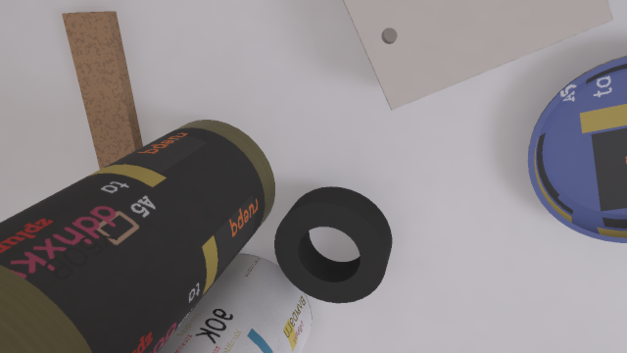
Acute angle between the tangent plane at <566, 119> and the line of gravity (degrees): 90
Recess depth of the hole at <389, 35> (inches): 0.2
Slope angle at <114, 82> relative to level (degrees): 0
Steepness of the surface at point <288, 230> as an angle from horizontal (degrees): 0
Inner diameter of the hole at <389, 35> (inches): 0.2
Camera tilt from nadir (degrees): 29
